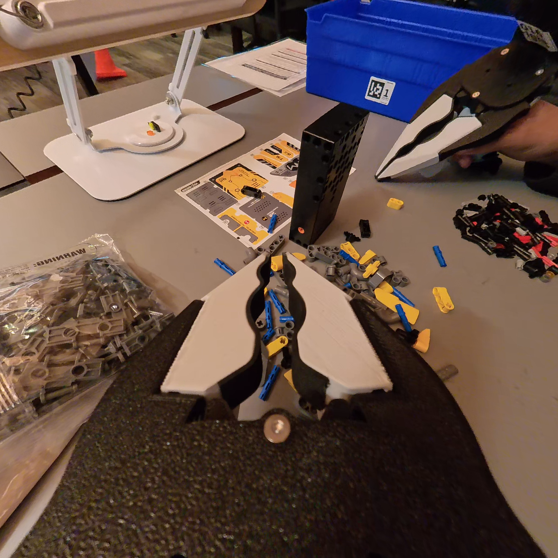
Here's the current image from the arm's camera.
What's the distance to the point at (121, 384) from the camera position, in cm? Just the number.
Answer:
6.4
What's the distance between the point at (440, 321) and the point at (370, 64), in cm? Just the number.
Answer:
39.4
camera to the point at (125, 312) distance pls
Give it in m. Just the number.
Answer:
0.160
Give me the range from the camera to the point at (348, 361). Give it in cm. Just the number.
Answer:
7.1
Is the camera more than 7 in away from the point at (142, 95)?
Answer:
Yes.
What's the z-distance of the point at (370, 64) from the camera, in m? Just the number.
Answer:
0.356
